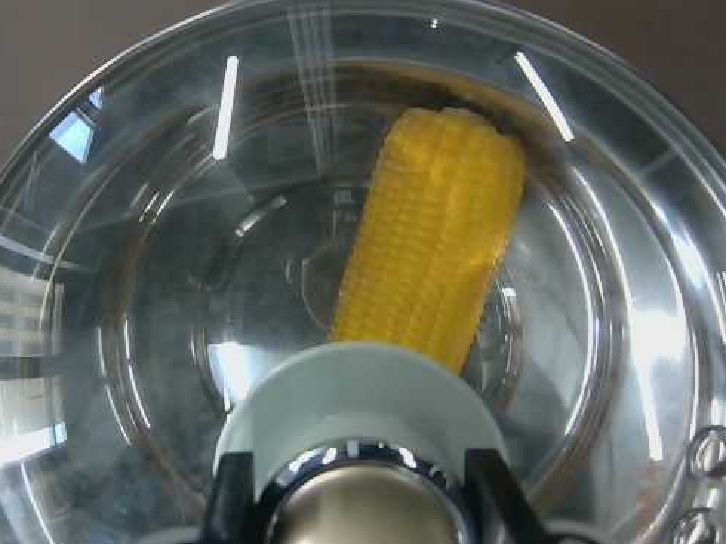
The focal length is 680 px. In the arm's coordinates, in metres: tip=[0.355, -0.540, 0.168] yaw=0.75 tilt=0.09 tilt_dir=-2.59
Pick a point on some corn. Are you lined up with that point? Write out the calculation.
Corn: pixel (446, 186)
Spot straight below the gripper: (359, 487)
Offset right in the image ~ 0.027 m
Offset up in the image ~ 0.069 m
Image right, in the arm's axes = (cos(yaw), sin(yaw)) = (cos(0.75), sin(0.75)) = (0.732, 0.682)
Image up, in the arm's axes = (-sin(yaw), cos(yaw)) = (-0.682, 0.732)
Move = offset right * image right + offset up * image up = 0.027 * (0.732, 0.682) + 0.069 * (-0.682, 0.732) = (-0.027, 0.069) m
Goal = tip + move = (0.355, -0.540) + (-0.027, 0.069) = (0.328, -0.471) m
Length of the move = sqrt((-0.027)**2 + 0.069**2) = 0.074 m
Lined up (within 0.02 m)? 0.074 >= 0.02, so no
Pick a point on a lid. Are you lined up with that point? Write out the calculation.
Lid: pixel (153, 252)
Spot straight below the gripper: (359, 487)
Offset right in the image ~ -0.076 m
Offset up in the image ~ 0.046 m
Image right, in the arm's axes = (cos(yaw), sin(yaw)) = (cos(0.75), sin(0.75)) = (0.732, 0.682)
Image up, in the arm's axes = (-sin(yaw), cos(yaw)) = (-0.682, 0.732)
Move = offset right * image right + offset up * image up = -0.076 * (0.732, 0.682) + 0.046 * (-0.682, 0.732) = (-0.087, -0.018) m
Goal = tip + move = (0.355, -0.540) + (-0.087, -0.018) = (0.268, -0.558) m
Length of the move = sqrt((-0.087)**2 + (-0.018)**2) = 0.089 m
Lined up (within 0.02 m)? 0.089 >= 0.02, so no
